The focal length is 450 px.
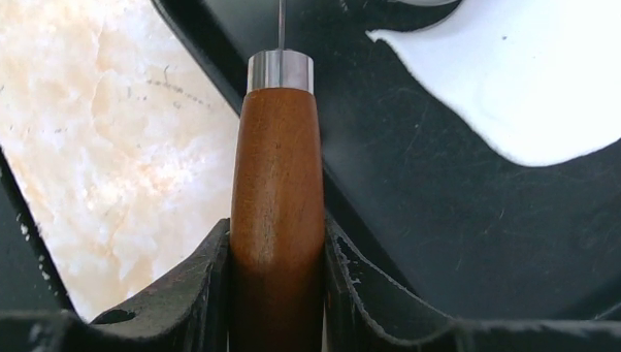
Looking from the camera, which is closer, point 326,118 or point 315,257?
point 315,257

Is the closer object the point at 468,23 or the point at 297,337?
the point at 297,337

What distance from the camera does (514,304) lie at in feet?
0.92

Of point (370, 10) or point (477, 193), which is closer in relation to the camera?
point (370, 10)

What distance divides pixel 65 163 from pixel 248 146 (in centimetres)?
15.6

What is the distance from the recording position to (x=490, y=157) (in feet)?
0.80

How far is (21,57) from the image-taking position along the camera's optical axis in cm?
20.5

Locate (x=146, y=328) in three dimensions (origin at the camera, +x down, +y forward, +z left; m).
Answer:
(0.022, 0.063, 0.023)

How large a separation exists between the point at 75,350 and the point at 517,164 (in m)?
0.25

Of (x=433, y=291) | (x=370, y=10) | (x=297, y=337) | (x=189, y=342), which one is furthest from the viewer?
(x=433, y=291)

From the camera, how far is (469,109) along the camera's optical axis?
0.23 m

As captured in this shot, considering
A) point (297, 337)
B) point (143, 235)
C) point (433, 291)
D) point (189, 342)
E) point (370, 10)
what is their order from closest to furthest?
point (189, 342)
point (297, 337)
point (370, 10)
point (143, 235)
point (433, 291)

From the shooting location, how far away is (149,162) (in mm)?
228

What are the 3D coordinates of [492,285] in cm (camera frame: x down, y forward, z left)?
(6.6, 27.3, -10.9)

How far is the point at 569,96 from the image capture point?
22.6 cm

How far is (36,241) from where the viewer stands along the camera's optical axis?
23.7 cm

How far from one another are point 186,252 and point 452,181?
152 millimetres

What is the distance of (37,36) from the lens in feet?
0.66

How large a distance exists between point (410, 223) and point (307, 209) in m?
0.15

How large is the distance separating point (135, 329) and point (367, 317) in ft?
0.12

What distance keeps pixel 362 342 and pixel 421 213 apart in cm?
19.8

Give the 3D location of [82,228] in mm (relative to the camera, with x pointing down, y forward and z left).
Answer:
(29, 238, 125)

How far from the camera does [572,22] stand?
214 millimetres
